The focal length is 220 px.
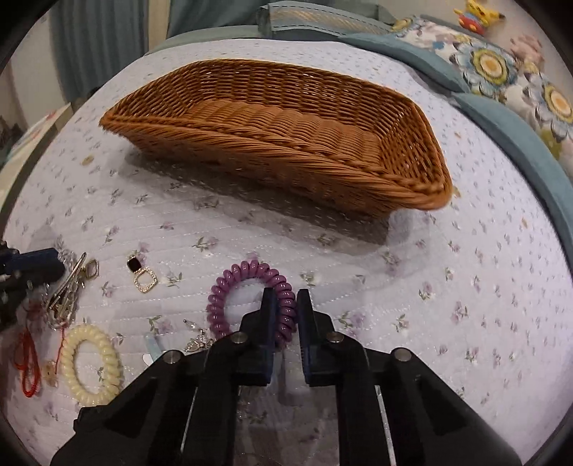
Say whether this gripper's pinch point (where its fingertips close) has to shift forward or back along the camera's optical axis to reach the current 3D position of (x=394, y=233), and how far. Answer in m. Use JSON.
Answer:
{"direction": "forward", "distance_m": 0.027}

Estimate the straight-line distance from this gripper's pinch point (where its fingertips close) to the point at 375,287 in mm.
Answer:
57

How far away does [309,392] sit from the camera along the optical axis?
0.094 meters

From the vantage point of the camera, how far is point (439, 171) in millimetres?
108

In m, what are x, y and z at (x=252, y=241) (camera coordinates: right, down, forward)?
(-0.021, 0.002, 0.144)

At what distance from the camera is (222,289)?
120mm

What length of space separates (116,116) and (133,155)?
6.3 centimetres

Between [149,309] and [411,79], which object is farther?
[411,79]

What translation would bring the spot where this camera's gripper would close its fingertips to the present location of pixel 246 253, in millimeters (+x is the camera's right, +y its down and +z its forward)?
(-26, -27, 9)

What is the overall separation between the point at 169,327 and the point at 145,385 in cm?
6.0

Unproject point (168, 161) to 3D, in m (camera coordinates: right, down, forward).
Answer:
(-0.109, -0.072, 0.175)

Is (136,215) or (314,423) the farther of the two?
(136,215)

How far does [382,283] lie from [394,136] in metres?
0.160

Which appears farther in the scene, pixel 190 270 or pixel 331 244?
pixel 331 244

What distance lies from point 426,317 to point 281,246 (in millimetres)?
111

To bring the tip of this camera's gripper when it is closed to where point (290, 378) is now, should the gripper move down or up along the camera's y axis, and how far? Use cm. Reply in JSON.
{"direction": "down", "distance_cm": 3.7}

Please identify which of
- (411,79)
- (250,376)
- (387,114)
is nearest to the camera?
(250,376)

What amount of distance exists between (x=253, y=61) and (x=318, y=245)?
0.240 m

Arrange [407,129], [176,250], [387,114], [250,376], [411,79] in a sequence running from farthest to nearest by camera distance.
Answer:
1. [411,79]
2. [387,114]
3. [407,129]
4. [176,250]
5. [250,376]

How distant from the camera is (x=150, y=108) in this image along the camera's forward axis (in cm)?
17.1

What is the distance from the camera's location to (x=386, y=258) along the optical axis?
0.470 ft

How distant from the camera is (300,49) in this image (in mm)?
526

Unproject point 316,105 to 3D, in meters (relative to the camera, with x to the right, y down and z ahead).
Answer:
(0.036, -0.154, 0.222)

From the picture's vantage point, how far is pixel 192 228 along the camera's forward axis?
0.144m

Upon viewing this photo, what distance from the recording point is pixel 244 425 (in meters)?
0.081

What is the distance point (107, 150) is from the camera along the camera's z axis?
18.0 centimetres

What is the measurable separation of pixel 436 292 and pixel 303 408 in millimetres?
119
